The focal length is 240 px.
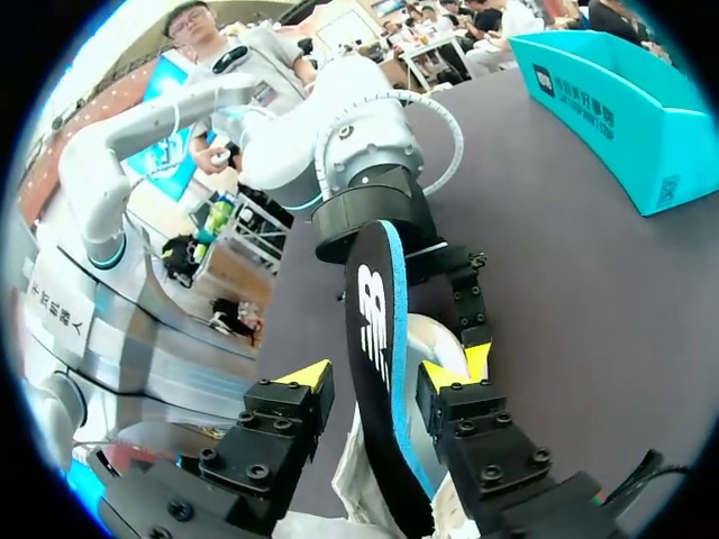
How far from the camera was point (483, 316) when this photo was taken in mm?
157

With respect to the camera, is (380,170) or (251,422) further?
(380,170)

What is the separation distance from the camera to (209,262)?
1565mm

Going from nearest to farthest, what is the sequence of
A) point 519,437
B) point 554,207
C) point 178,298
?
point 519,437 → point 554,207 → point 178,298

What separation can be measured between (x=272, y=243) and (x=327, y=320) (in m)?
1.923

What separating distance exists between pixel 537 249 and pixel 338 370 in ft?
0.905

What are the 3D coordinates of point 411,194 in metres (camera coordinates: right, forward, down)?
(0.025, 0.157, -0.057)

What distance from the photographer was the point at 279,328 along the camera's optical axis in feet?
1.341

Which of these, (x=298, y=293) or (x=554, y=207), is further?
(x=298, y=293)

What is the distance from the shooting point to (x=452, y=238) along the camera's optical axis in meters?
0.280

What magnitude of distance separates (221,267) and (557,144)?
6.911 feet

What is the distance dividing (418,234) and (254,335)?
219.7 centimetres

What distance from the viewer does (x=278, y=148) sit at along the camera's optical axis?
0.783ft

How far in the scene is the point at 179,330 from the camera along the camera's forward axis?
0.513m

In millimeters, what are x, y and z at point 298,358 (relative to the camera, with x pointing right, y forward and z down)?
(-122, 341, 129)

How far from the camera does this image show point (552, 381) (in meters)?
0.147

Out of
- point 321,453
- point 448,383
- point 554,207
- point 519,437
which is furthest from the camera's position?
point 321,453

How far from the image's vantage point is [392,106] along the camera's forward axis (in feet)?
0.610

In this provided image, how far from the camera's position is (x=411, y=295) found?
27.7 cm

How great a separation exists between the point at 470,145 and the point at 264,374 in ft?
1.794

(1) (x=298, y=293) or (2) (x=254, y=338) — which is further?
(2) (x=254, y=338)

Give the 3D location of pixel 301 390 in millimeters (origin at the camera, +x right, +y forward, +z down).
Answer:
(-29, 83, 45)

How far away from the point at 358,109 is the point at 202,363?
70.6 centimetres
